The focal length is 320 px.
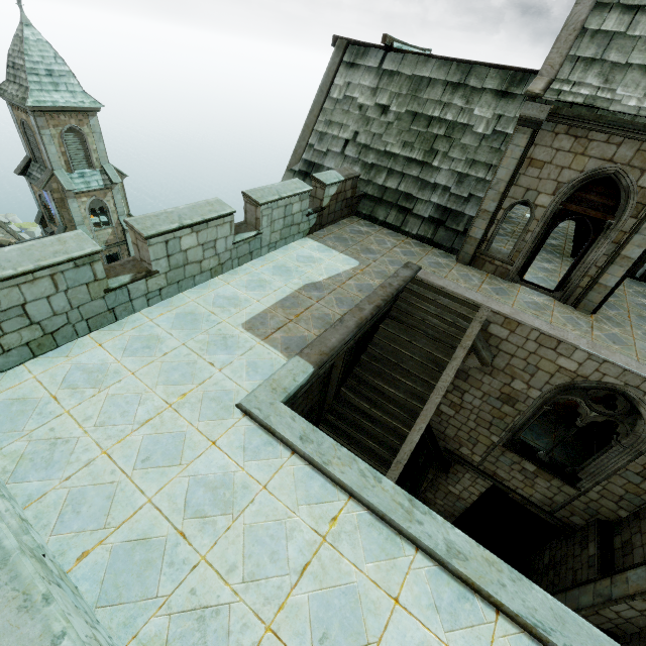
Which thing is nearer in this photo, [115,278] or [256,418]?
[256,418]

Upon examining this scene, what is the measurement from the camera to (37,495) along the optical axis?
416 cm

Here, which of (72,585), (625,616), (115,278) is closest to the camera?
(72,585)

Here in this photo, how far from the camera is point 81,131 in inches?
1137

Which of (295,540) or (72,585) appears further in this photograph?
(295,540)

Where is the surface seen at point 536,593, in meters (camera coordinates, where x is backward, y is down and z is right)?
(-4.06, 3.39, 2.68)

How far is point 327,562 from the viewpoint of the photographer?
4.06 m

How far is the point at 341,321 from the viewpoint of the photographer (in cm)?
772

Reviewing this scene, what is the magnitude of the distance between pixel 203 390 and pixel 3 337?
322 centimetres

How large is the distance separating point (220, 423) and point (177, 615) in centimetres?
236

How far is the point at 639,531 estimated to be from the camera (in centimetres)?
912

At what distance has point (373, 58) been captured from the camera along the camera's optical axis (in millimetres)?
13234

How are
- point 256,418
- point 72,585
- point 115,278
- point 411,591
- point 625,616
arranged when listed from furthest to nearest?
point 625,616
point 115,278
point 256,418
point 411,591
point 72,585

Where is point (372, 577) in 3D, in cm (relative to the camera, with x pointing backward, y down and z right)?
(-401, 316, 62)

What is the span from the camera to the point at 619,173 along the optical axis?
8.21 metres

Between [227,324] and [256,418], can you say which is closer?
[256,418]

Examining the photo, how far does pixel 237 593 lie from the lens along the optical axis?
3.71m

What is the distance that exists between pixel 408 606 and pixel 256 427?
3.07 meters

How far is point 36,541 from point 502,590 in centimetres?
537

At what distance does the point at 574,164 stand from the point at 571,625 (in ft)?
32.5

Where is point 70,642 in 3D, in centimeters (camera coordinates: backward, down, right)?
(-212, 210, -166)

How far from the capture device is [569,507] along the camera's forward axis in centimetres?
1088

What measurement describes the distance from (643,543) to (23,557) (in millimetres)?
13370
